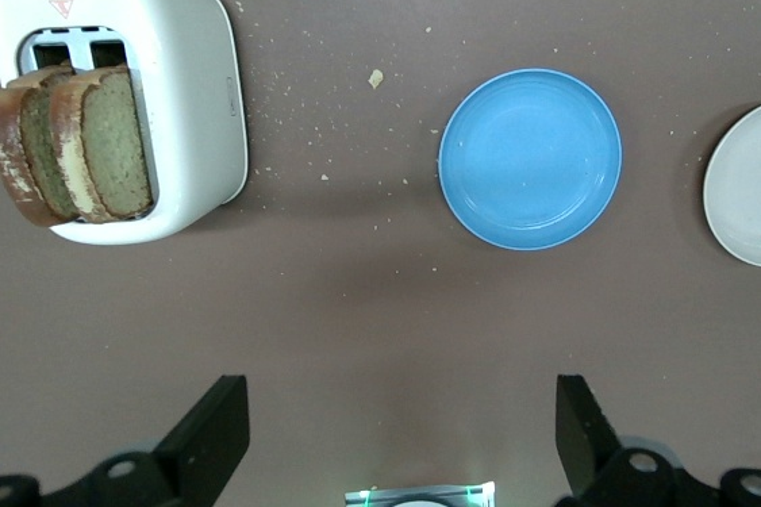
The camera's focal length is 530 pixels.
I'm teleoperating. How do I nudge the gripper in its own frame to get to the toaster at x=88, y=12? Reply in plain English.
Measured from the fingertips in the gripper's frame, the toaster at x=88, y=12 lies 0.248 m to the left, 0.172 m up and 0.235 m forward.
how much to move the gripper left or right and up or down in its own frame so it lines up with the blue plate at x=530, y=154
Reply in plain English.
The alignment correction needed for the blue plate at x=530, y=154 in the end effector's frame is 0.114 m to the right and 0.063 m up.
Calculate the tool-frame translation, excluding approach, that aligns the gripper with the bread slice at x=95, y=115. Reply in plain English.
Go 0.221 m to the left and 0.095 m up.
